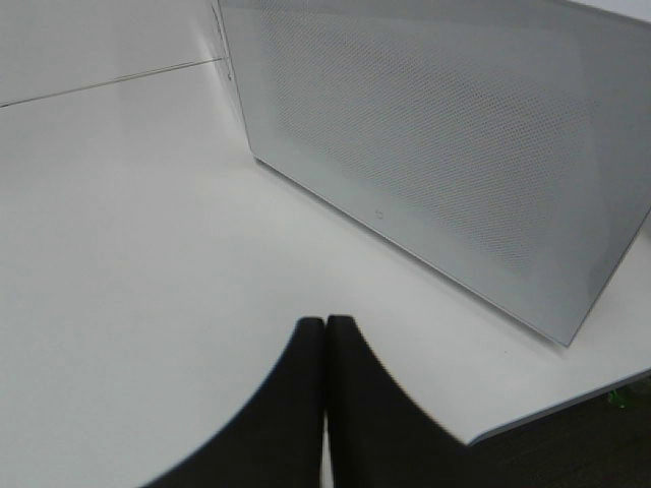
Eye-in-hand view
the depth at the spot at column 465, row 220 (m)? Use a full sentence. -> The range from the camera to the spot at column 465, row 220 is 0.350 metres.
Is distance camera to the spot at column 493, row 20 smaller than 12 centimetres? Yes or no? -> no
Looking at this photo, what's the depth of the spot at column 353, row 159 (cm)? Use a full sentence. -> The camera is separated from the spot at column 353, row 159 by 41.0 centimetres.
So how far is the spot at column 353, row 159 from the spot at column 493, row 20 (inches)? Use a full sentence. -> From the spot at column 353, row 159 to the spot at column 493, row 20 it is 7.1 inches.
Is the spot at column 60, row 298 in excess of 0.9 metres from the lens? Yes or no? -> no
